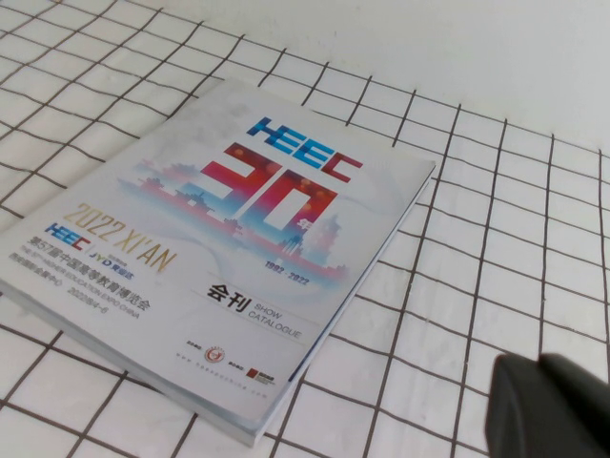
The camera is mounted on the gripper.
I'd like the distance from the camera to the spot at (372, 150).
0.514 metres.

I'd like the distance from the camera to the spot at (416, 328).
0.395 metres.

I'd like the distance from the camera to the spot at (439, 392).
0.365 metres.

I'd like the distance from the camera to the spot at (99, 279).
0.369 metres.

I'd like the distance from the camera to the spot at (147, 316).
0.358 metres.

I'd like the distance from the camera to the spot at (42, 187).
0.424 metres.

